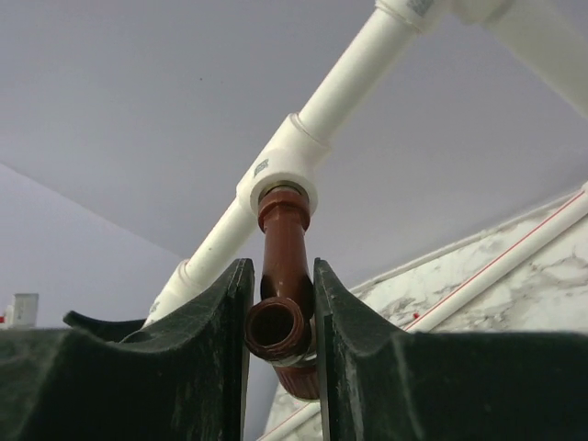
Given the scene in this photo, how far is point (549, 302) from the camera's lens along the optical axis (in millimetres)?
429

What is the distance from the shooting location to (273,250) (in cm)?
14.9

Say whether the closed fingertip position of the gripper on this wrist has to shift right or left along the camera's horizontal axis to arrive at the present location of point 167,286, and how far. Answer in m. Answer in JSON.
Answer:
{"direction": "left", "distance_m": 0.093}

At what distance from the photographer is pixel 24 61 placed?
553 mm

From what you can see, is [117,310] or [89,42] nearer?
[89,42]

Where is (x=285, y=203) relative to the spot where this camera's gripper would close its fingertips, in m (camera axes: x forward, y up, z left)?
(0.026, 0.029, 0.000)

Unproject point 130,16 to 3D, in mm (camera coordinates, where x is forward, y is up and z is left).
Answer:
(448, 260, 209)

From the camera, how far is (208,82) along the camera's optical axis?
49.9 centimetres

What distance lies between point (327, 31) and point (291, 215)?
33.1 centimetres

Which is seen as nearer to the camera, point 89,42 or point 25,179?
point 89,42

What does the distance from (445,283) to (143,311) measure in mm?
674

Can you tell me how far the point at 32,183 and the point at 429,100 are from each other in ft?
2.89

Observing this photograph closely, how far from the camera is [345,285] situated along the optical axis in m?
0.85

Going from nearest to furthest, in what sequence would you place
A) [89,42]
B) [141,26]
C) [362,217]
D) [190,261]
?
[190,261], [141,26], [89,42], [362,217]

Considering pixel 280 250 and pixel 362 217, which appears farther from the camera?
pixel 362 217

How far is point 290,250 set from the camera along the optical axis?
148 mm

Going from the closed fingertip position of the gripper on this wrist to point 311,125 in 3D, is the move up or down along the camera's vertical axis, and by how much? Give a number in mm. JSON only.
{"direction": "up", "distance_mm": 72}

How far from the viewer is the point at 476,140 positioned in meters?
0.48

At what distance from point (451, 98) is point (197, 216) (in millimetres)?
543

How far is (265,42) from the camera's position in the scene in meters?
0.43

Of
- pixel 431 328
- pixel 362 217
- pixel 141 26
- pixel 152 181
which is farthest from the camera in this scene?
pixel 152 181

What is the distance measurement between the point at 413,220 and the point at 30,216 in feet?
2.72

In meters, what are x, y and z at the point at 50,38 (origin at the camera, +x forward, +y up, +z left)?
(0.505, 0.263, 0.351)

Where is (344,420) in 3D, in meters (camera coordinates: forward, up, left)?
(0.063, -0.035, -0.009)

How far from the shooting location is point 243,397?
0.367 ft

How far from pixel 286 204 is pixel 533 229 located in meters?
0.47

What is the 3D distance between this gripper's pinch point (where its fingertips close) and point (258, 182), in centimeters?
5.7
